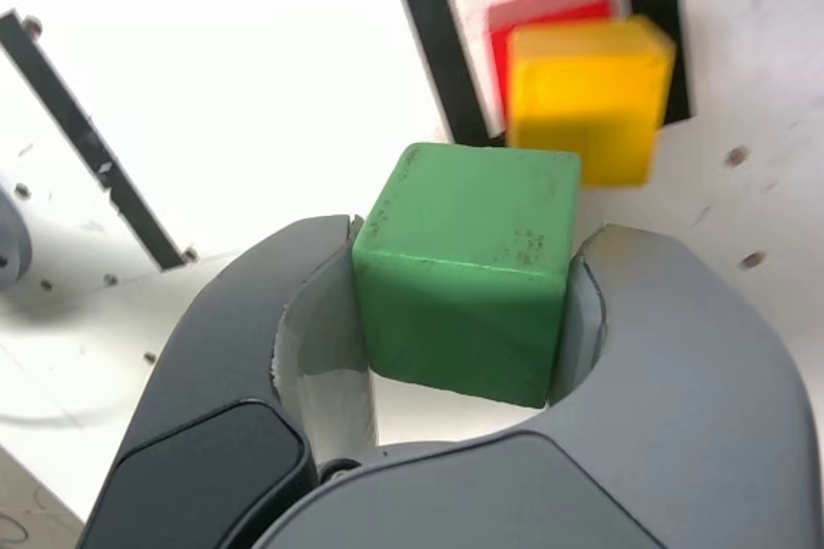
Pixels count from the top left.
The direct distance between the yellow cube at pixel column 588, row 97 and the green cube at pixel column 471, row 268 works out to 84 mm.
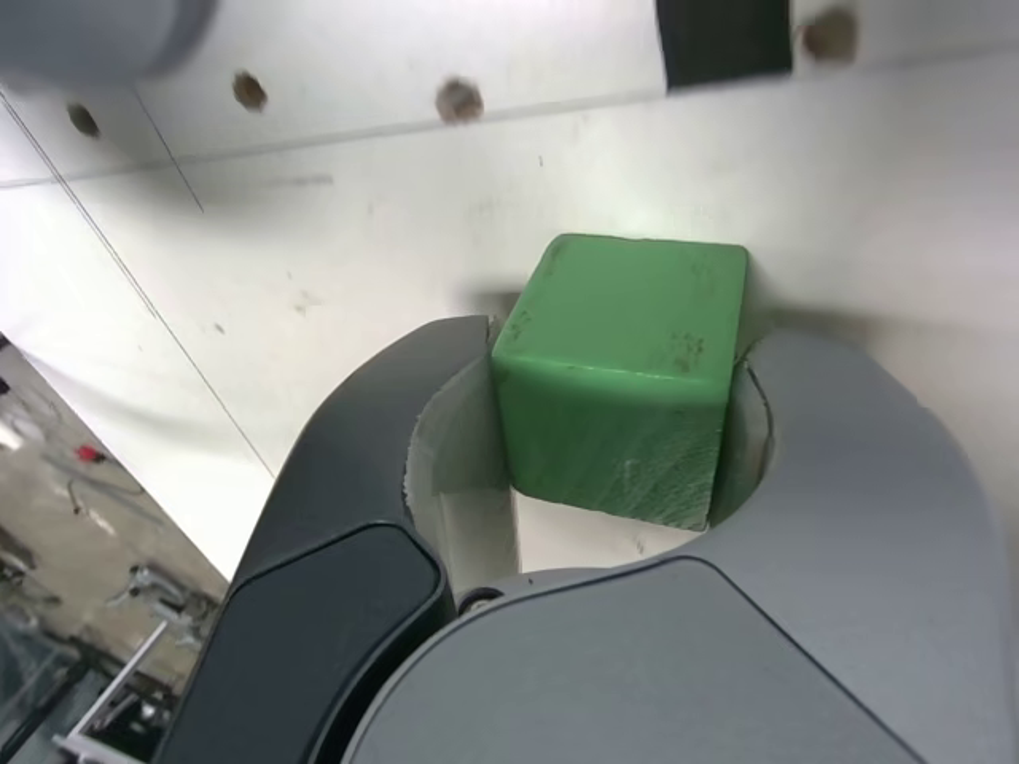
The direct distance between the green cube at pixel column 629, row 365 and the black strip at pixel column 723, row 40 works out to 55 mm.
